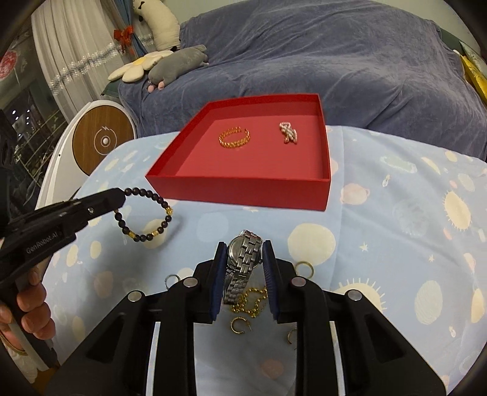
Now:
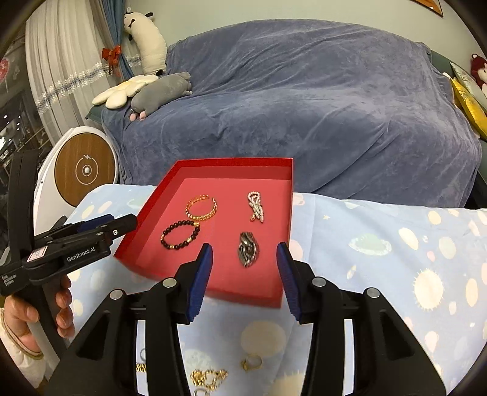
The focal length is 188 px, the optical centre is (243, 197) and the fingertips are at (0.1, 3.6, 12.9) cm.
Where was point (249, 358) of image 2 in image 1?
[299, 268]
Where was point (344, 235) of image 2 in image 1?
[373, 153]
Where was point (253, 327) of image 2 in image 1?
[300, 231]
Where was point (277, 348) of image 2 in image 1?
[328, 253]
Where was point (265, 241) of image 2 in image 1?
[300, 155]
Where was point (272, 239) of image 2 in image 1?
[307, 155]
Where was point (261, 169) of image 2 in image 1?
[290, 105]
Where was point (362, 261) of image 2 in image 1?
[394, 173]
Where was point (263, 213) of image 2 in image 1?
[296, 137]
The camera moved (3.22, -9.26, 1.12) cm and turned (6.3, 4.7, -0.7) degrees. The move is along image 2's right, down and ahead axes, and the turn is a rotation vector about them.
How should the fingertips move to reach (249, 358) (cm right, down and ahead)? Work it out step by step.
Match in image 1: (299, 268)
Lens distortion: too large to triangulate
Depth ≈ 15.1 cm
Right of the camera ≈ 0.6 cm
Down from the camera ≈ 17.9 cm
Offset = (right, down, depth) − fingertips = (0.6, 17.9, 15.1) − (0.1, 3.6, 12.9) = (0.5, 14.3, 2.2) cm
Between the fingers? no
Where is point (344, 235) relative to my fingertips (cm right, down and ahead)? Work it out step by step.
Match in image 1: (373, 153)
Lens distortion: too large to triangulate
Depth ≈ 24.0 cm
Right of the camera ≈ 14.5 cm
Down from the camera ≈ 5.4 cm
Offset = (right, down, depth) − fingertips = (14.5, 5.4, 24.0) − (0.1, 3.6, 12.9) = (14.4, 1.8, 11.1) cm
Between the fingers? no
